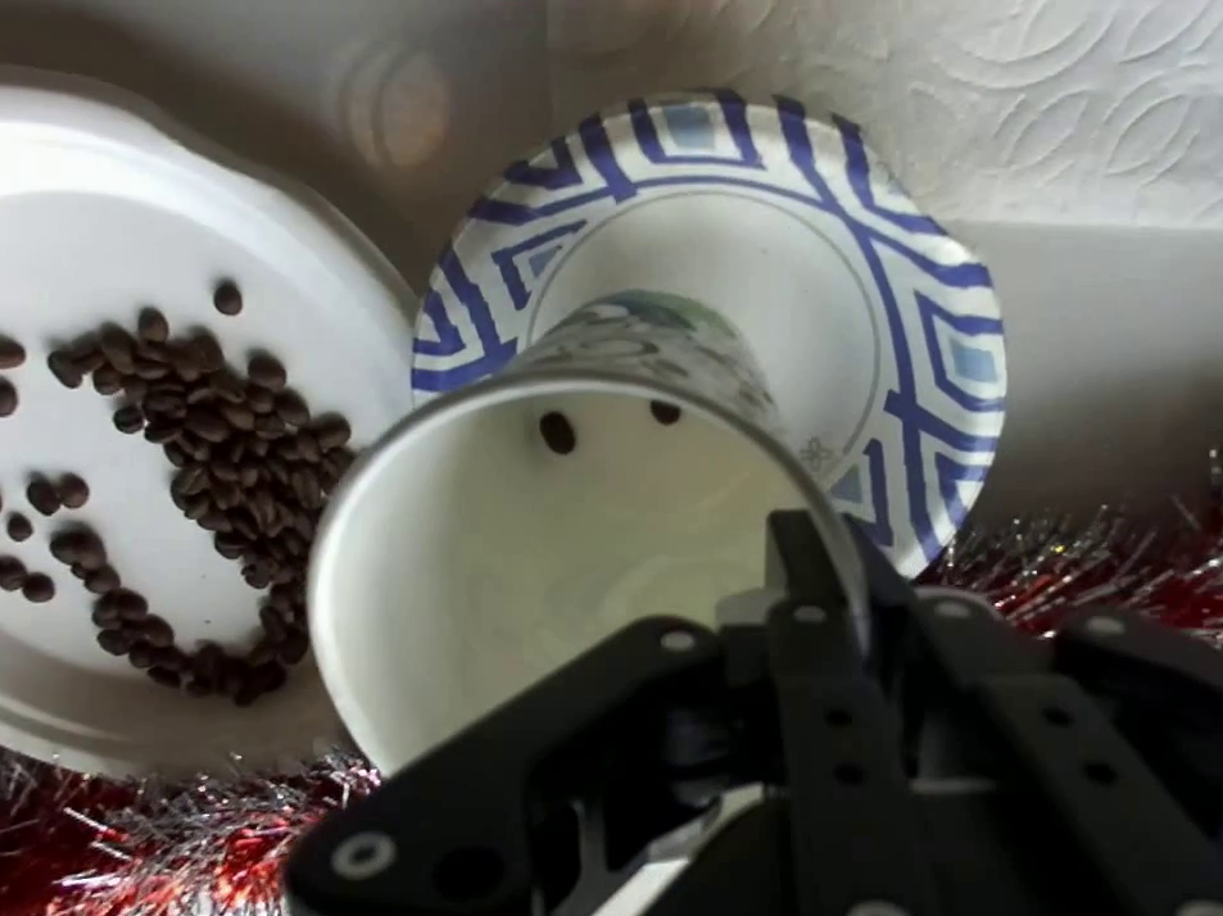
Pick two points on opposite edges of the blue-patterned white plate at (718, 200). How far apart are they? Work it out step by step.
True size ≈ 13.4 cm
Edge pixels: (475, 204), (1005, 393)
Size in the image = sqrt((1005 - 475)^2 + (393 - 204)^2) = 563 px
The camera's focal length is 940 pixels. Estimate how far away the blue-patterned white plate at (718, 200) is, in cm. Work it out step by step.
Distance from the camera = focal length * true size / size in the image = 940 * 13.4 / 563 = 22.4 cm
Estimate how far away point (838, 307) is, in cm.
25.5
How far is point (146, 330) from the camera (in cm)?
26.1
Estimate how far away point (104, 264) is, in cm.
25.4
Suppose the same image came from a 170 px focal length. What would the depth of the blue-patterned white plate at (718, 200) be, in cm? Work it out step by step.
Distance from the camera = focal length * true size / size in the image = 170 * 13.4 / 563 = 4.0 cm
